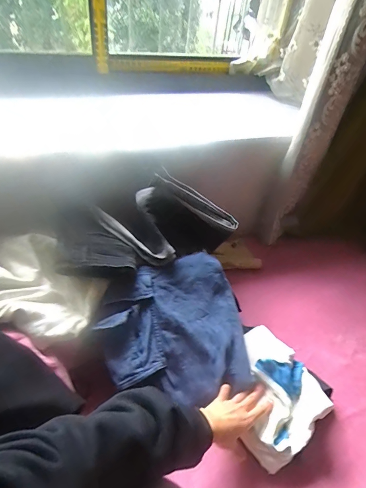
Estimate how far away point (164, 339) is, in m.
0.642
